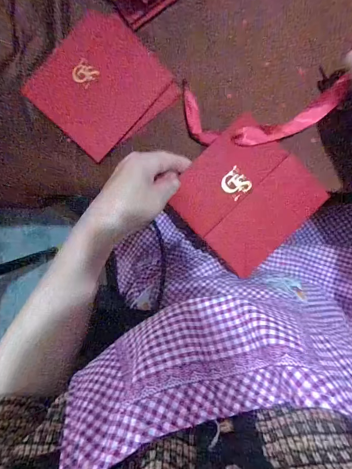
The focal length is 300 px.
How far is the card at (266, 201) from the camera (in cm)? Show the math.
Endpoints: (200, 237), (288, 152)
Real size: about 14.3 cm
Apparent size = sqrt((288 - 200)^2 + (237 - 152)^2) = 122 px
Distance from the camera = focal length * real size / apparent size = 300 * 14.3 / 122 = 35.2 cm
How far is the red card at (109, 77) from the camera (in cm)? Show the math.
Endpoints: (60, 43), (146, 123)
Real size: about 14.8 cm
Apparent size = sqrt((146 - 60)^2 + (123 - 43)^2) = 117 px
Distance from the camera = focal length * real size / apparent size = 300 * 14.8 / 117 = 37.9 cm
